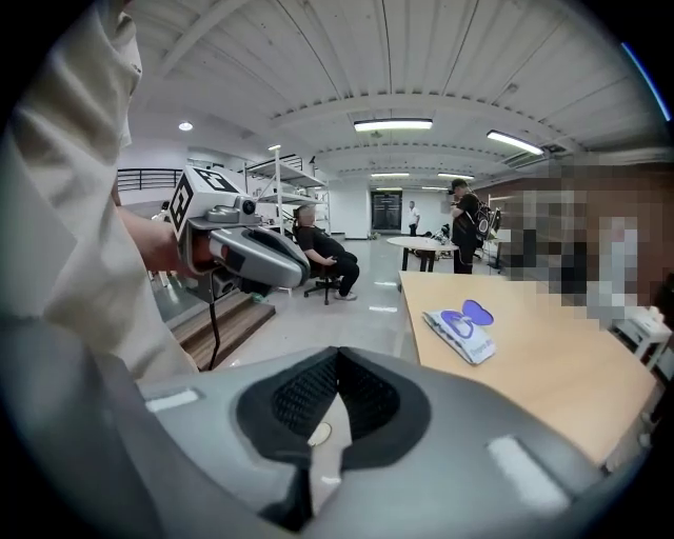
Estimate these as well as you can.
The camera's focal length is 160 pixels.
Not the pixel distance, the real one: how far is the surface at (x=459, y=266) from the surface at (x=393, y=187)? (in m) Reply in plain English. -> Straight-line distance, the surface at (x=459, y=266) to the surface at (x=393, y=187): 4.46 meters.
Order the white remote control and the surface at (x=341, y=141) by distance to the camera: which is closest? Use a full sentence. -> This image doesn't seem to have a white remote control in it.
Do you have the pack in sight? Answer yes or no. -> Yes.
